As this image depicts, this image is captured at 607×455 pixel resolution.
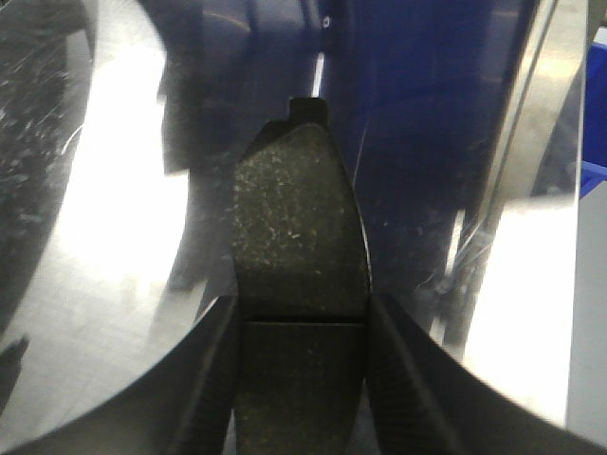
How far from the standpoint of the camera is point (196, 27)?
0.477 metres

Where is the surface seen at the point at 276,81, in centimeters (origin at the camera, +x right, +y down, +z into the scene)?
(-2.3, -11.7, 41.7)

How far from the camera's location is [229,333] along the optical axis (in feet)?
0.335

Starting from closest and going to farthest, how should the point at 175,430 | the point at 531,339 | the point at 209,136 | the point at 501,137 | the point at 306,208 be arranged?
the point at 175,430
the point at 306,208
the point at 531,339
the point at 501,137
the point at 209,136

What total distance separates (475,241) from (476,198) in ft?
0.113

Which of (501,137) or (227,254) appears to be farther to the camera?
(501,137)

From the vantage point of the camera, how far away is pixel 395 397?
0.293 feet

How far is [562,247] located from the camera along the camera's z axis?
300 mm

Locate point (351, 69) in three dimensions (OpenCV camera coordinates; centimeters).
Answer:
(4.3, -12.6, 41.6)

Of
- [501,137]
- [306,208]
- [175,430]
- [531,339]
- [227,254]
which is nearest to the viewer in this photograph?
[175,430]

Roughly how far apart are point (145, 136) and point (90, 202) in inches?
2.83

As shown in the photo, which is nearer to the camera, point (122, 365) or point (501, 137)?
point (122, 365)

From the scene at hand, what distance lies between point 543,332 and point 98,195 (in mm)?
318

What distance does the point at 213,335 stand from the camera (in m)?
0.095

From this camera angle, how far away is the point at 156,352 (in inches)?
11.17

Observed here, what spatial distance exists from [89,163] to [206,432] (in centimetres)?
34.7

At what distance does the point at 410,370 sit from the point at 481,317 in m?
0.221

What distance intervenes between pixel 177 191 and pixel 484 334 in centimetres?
23.2

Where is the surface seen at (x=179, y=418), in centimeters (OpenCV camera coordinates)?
(-1.7, 2.9, 6.7)

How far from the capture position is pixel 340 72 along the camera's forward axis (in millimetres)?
415

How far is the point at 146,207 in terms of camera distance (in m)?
0.348

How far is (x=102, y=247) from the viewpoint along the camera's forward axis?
0.331 meters
